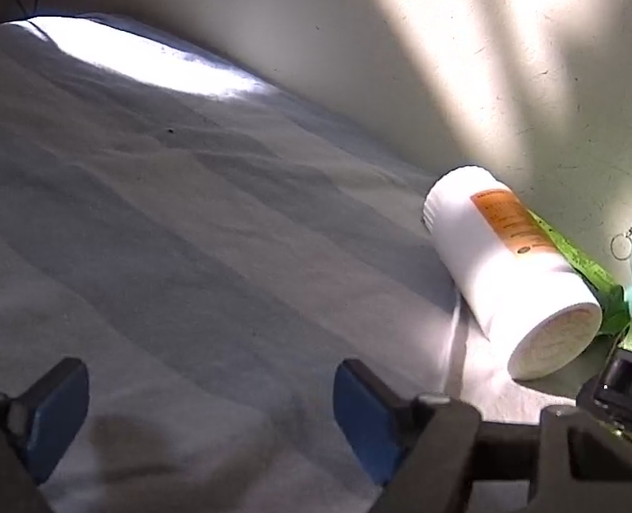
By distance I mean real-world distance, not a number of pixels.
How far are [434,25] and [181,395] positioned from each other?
1.082 feet

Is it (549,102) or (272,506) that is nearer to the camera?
(272,506)

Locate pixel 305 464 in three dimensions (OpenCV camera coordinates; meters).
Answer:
(-0.002, 0.064, 0.177)

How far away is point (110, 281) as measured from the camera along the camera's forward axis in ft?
0.684

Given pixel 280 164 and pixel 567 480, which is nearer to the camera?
pixel 567 480

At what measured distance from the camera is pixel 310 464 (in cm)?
17.7

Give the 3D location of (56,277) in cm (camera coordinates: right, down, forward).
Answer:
(-9.3, 0.8, 19.8)

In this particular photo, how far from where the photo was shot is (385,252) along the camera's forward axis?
30.2 cm

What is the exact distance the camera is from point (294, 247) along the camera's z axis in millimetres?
275

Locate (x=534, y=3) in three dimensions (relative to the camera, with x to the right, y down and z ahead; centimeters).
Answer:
(15.7, -16.9, 36.5)

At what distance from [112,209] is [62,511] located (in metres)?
0.145

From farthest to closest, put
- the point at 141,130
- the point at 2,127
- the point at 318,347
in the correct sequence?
the point at 141,130 > the point at 2,127 > the point at 318,347

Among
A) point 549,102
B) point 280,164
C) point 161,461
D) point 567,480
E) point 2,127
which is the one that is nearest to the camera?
point 567,480

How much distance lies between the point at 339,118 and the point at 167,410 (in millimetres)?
322

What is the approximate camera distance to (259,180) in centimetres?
31.4

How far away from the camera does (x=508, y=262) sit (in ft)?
0.837

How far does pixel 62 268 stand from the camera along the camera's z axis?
0.203m

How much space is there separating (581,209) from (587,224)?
13mm

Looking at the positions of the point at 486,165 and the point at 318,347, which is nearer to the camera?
the point at 318,347

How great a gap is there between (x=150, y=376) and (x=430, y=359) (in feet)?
0.389

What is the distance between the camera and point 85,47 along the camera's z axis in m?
0.385

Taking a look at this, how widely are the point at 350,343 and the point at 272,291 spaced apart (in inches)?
1.52

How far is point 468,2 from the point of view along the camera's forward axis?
38.3 centimetres
